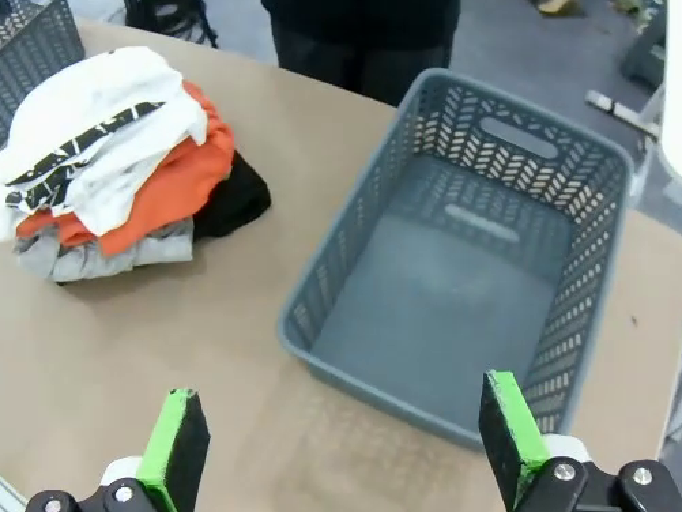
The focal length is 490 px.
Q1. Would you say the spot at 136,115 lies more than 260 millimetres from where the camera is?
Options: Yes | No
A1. Yes

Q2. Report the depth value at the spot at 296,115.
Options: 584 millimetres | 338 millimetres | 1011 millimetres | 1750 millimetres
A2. 584 millimetres

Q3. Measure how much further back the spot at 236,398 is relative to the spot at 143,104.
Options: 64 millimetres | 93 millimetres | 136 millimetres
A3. 64 millimetres

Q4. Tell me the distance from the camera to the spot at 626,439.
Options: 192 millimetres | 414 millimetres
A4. 414 millimetres

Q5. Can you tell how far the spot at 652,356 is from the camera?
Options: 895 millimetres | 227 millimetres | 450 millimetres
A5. 450 millimetres

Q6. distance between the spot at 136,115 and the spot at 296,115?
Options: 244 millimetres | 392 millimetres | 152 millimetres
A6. 244 millimetres

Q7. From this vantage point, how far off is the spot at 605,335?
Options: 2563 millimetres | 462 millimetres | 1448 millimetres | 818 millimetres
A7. 462 millimetres

